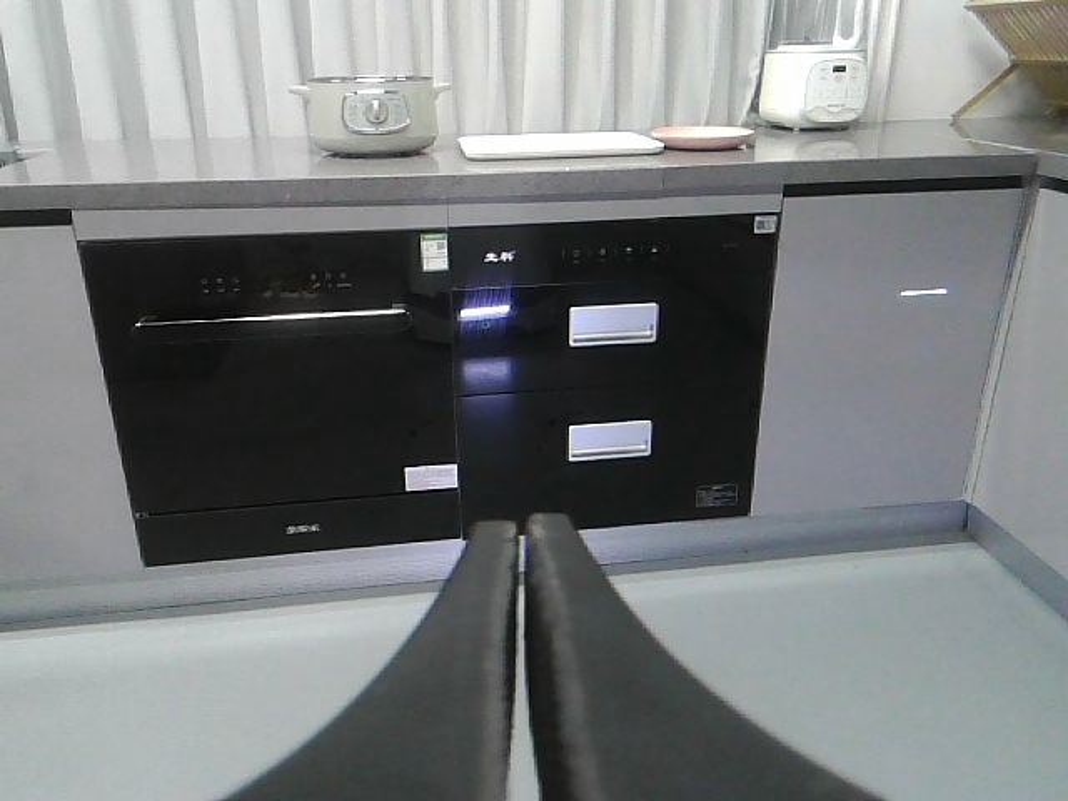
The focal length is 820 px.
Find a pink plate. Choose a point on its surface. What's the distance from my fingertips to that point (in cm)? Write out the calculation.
Where the fingertips would meet: pixel (517, 572), depth ≈ 12.0 cm
Pink plate: pixel (705, 137), depth ≈ 155.4 cm
Ahead = object depth − fingertip depth = 155.4 − 12.0 = 143.4 cm
Right of the fingertips ≈ 35.6 cm
Down from the fingertips ≈ -46.0 cm
Straight-line distance = √(ahead² + right² + down²) = √(143.4² + 35.6² + (-46.0)²) = 154.7 cm
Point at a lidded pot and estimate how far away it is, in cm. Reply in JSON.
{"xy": [372, 112], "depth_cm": 147.6}
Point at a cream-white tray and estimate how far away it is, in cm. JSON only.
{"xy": [561, 144], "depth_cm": 164.9}
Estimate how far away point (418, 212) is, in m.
1.376
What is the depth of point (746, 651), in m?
1.479
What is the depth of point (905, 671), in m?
1.458
